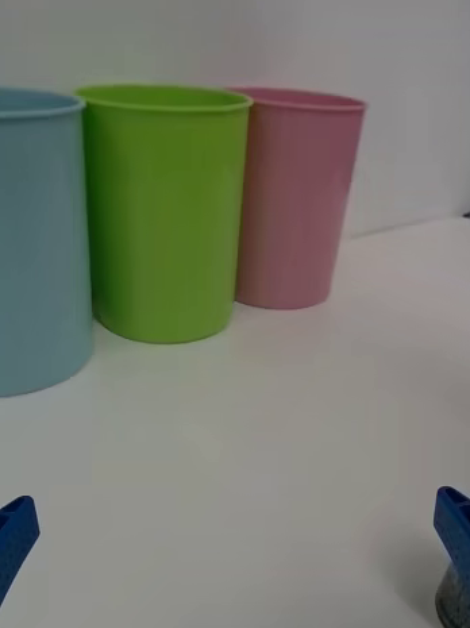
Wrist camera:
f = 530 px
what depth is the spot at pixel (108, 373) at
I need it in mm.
I'd estimate 486 millimeters.

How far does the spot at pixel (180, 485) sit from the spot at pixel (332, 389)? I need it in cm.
18.2 centimeters or so.

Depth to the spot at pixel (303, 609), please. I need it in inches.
The camera is 11.3 inches from the spot at pixel (303, 609).

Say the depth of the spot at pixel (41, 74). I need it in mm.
510 millimeters or so.

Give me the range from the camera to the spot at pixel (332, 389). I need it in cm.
It's 48.5 centimeters away.

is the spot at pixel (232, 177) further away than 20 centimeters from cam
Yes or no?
Yes.

